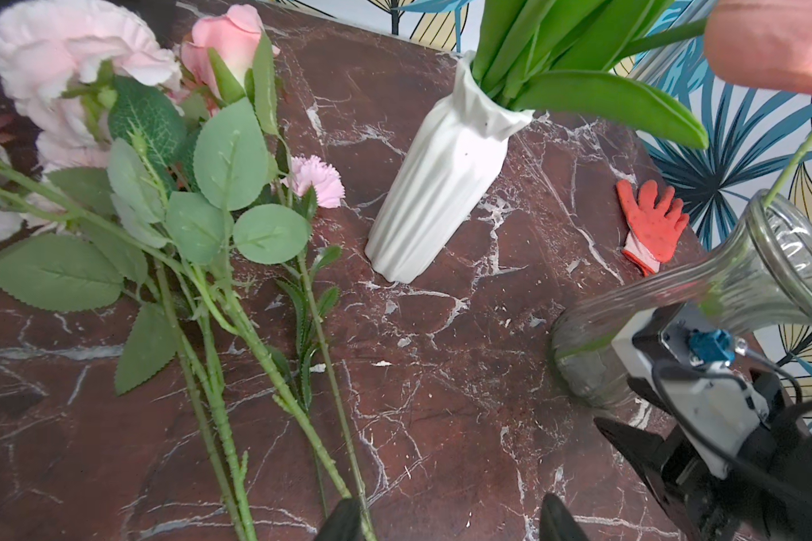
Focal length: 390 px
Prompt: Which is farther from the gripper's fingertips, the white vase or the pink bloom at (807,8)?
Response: white vase

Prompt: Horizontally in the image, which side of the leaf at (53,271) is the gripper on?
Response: right

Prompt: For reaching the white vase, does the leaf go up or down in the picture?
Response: up

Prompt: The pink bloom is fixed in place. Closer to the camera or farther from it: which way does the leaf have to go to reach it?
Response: closer

